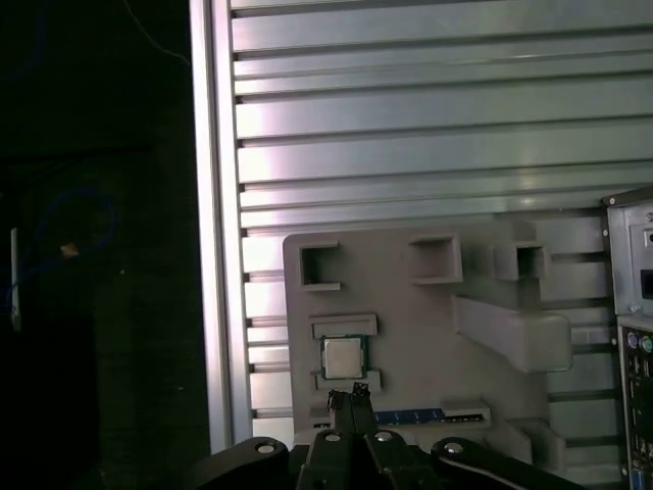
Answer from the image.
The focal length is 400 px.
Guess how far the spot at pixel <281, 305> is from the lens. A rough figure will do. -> Approx. 0.4 meters.
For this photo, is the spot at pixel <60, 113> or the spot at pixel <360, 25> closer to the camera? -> The spot at pixel <360, 25>.
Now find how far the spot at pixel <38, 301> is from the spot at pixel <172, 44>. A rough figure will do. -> Approx. 0.9 meters.
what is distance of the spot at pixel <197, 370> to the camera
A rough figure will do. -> Approx. 1.2 meters.
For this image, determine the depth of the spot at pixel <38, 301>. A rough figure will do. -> Approx. 1.2 meters.
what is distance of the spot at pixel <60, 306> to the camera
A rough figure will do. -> Approx. 1.2 meters.
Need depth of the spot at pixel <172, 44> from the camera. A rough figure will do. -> Approx. 1.2 meters.
